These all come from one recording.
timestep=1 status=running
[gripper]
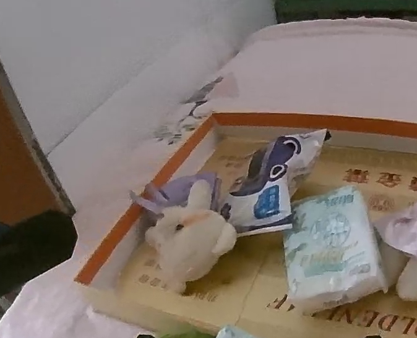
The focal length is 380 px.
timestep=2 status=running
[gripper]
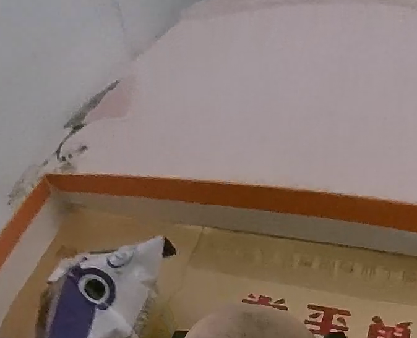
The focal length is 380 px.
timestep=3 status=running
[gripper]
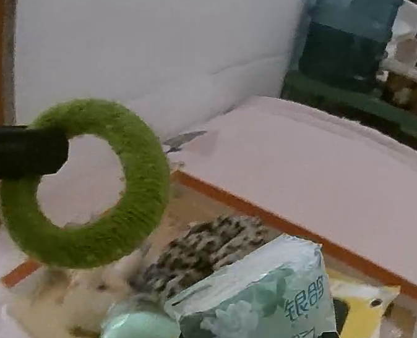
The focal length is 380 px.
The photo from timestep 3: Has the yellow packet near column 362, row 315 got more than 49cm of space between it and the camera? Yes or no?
No
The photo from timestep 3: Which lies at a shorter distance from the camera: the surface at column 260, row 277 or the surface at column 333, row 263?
surface at column 260, row 277
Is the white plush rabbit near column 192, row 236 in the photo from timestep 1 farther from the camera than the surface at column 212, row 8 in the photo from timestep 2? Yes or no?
No
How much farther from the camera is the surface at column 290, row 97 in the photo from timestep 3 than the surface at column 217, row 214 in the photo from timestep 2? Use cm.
102.6
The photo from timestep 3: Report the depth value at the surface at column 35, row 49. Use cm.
32.8
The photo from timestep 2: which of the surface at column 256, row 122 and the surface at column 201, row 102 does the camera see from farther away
surface at column 201, row 102
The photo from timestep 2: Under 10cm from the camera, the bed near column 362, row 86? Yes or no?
No
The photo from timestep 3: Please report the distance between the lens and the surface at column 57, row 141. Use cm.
14.7
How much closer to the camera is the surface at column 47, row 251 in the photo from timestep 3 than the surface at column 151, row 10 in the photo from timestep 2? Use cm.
45.9
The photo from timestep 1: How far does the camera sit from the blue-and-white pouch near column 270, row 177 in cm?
26.1
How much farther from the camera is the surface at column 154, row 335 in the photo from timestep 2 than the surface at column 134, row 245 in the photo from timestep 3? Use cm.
2.6
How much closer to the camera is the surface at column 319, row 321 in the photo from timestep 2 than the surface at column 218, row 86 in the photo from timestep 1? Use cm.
41.4
